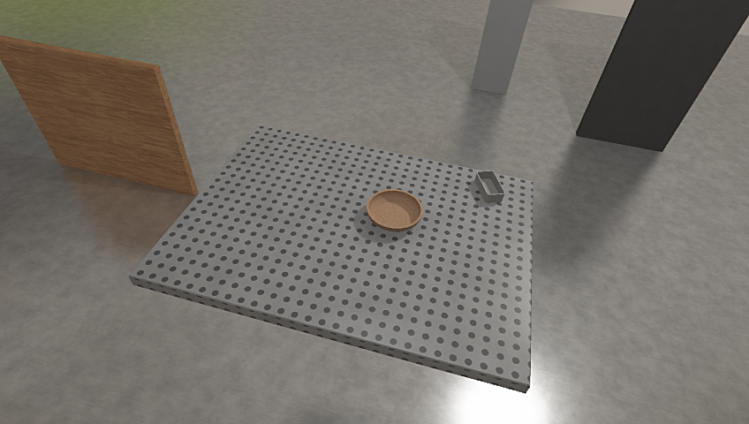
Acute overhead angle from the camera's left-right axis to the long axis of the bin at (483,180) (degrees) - 81°
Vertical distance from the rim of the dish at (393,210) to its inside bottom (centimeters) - 2.2 cm
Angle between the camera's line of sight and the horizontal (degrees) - 44°
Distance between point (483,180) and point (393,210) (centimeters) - 24.7 cm
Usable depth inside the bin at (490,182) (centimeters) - 2.3 cm
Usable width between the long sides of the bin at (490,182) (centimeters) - 3.9 cm
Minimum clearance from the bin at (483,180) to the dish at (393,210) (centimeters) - 15.6 cm
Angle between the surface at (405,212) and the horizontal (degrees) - 1°
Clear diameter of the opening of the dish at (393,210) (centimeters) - 10.9 cm
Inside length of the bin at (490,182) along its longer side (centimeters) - 7.9 cm
